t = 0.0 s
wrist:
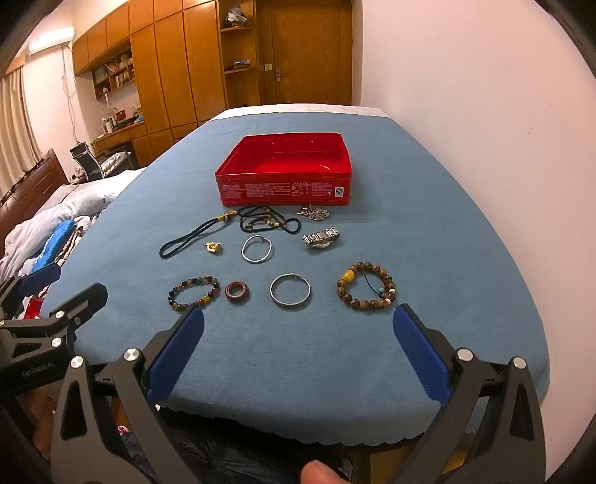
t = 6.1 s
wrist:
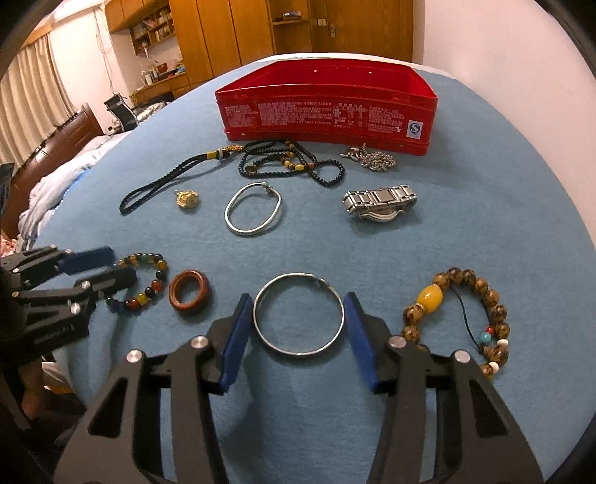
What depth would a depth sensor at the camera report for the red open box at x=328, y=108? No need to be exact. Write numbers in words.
one hundred ninety-six millimetres
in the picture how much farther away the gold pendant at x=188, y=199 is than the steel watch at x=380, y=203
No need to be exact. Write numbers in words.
thirty-two millimetres
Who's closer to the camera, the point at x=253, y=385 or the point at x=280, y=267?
the point at x=253, y=385
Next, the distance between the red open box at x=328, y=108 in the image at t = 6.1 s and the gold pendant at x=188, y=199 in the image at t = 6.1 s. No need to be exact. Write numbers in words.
one hundred fifty-eight millimetres
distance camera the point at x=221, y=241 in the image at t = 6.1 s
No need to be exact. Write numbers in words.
one hundred fifty-six millimetres
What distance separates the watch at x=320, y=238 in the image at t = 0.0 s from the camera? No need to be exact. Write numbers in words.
three hundred twenty-nine millimetres
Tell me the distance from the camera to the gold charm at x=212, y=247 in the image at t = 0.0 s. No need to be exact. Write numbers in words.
three hundred thirty-two millimetres
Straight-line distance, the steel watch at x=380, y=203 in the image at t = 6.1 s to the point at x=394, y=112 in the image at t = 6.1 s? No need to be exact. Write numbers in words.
one hundred eight millimetres
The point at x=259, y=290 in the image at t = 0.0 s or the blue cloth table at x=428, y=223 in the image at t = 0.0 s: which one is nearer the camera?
the point at x=259, y=290 in the image at t = 0.0 s
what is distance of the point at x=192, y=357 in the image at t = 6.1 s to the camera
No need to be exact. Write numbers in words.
sixty-six millimetres
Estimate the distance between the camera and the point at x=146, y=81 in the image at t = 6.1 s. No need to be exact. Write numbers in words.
two thousand seven millimetres
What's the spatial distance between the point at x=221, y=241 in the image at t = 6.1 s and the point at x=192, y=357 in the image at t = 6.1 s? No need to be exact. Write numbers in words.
one hundred one millimetres
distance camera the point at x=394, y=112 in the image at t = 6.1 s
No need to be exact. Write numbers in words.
one hundred seventy-nine millimetres
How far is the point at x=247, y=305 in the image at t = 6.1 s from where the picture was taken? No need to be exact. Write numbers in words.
one hundred ten millimetres
